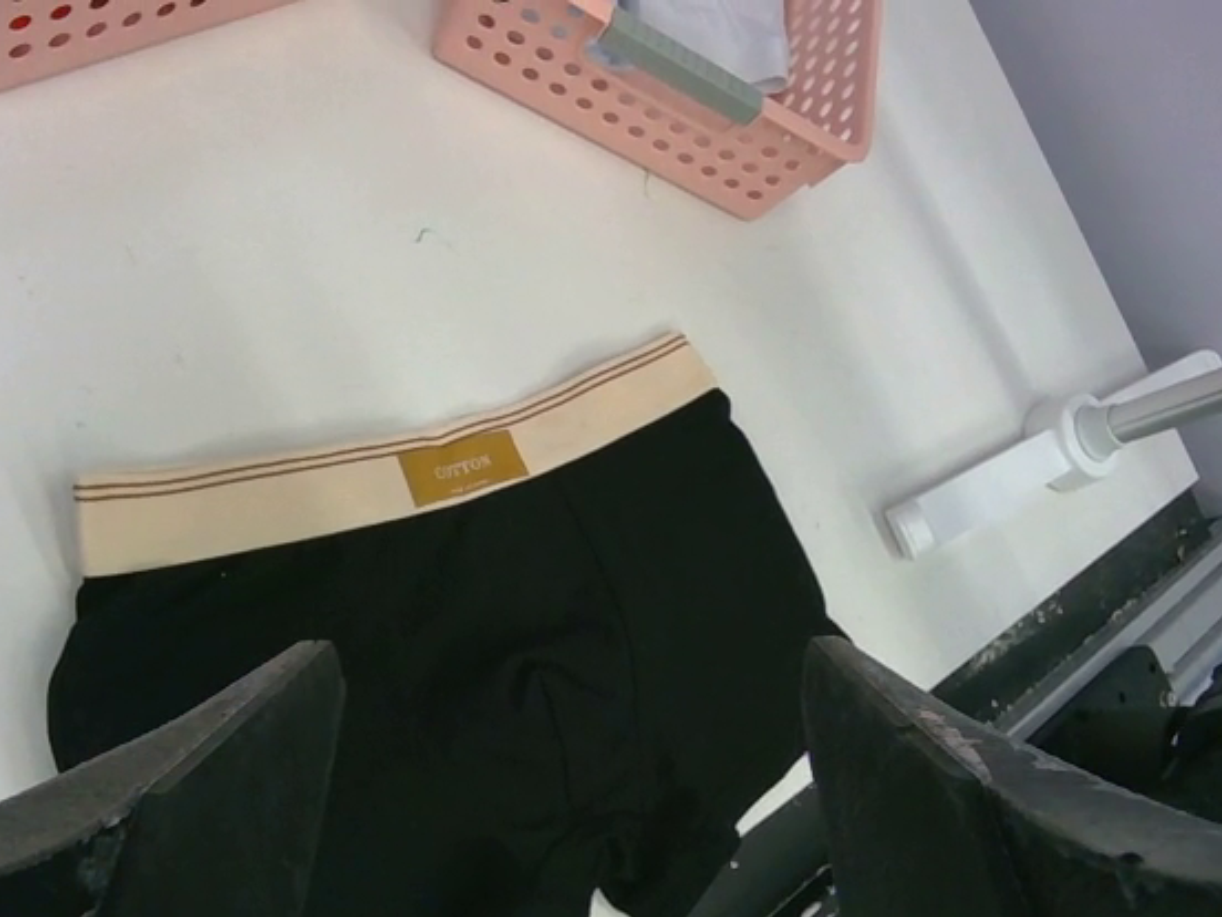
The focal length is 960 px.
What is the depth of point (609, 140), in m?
0.479
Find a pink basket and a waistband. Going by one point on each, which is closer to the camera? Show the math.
Pink basket: at (740, 145), depth ~ 46.3 cm
Waistband: at (198, 510), depth ~ 35.0 cm
Comparison: 35.0 < 46.3
Closer: waistband
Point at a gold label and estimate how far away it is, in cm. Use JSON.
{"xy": [459, 466], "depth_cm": 40.3}
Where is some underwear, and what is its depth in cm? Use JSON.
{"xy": [536, 559], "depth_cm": 40.8}
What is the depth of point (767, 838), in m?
0.446
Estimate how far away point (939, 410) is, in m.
0.564
